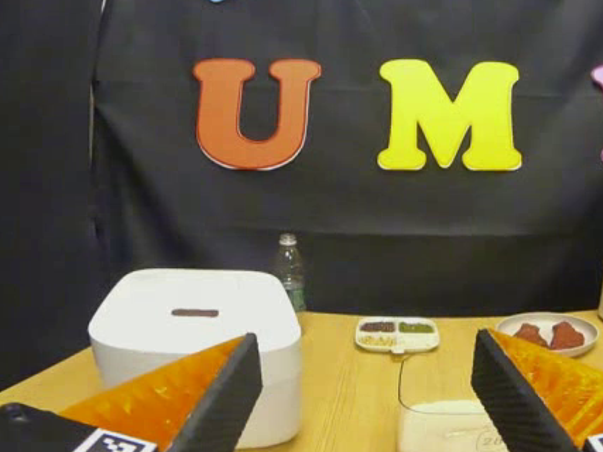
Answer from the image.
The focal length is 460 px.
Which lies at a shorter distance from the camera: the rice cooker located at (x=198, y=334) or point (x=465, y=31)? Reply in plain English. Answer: In the depth comparison of the rice cooker located at (x=198, y=334) and point (x=465, y=31), the closer one is the rice cooker located at (x=198, y=334).
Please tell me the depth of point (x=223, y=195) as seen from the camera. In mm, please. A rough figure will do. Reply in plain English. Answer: The distance between the camera and point (x=223, y=195) comes out to 1046 mm.
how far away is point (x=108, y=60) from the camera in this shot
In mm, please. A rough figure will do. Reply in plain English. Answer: The estimated depth of point (x=108, y=60) from the camera is 1023 mm.
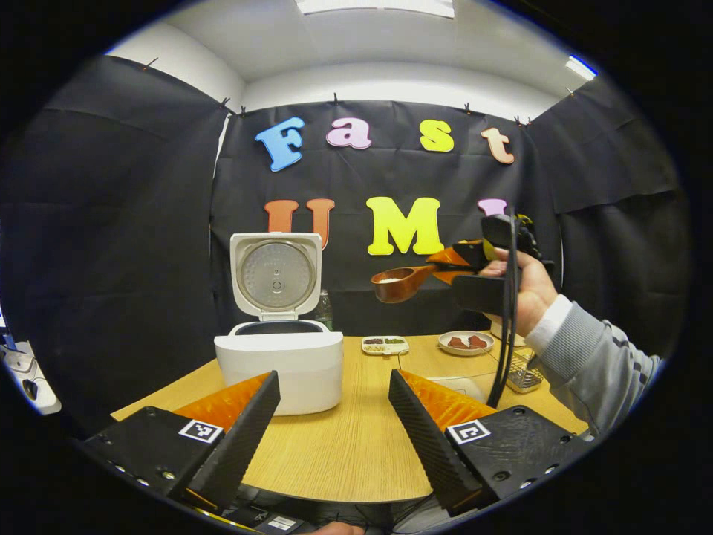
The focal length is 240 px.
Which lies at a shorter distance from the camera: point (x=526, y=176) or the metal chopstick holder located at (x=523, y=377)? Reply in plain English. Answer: In the depth comparison of point (x=526, y=176) and the metal chopstick holder located at (x=523, y=377), the closer one is the metal chopstick holder located at (x=523, y=377).
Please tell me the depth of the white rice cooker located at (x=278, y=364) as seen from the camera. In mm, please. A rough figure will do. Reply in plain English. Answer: The distance between the camera and the white rice cooker located at (x=278, y=364) comes out to 321 mm.
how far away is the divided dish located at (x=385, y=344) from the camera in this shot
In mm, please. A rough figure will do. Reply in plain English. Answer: The estimated depth of the divided dish located at (x=385, y=344) from the camera is 747 mm.
